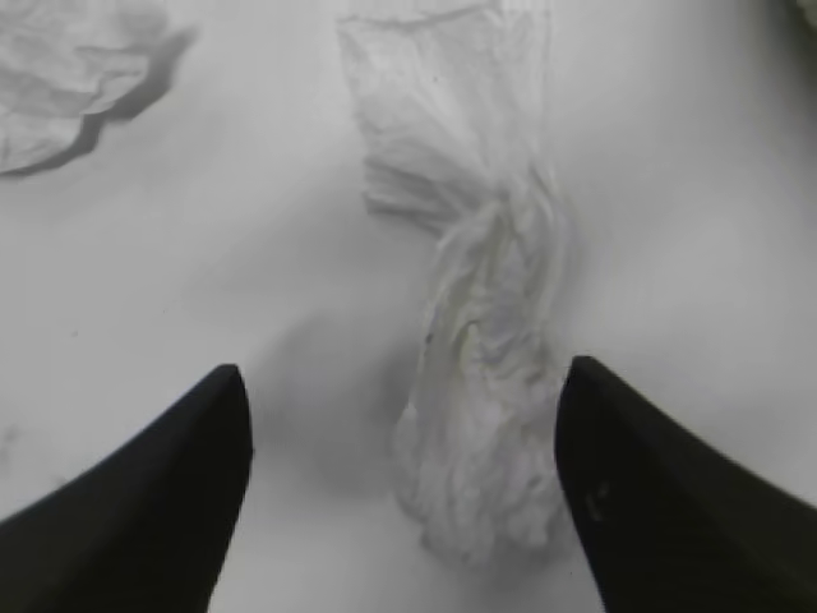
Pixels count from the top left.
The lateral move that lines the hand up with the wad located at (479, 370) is 1.8 cm to the right.
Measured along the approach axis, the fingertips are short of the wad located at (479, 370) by 2.5 cm.
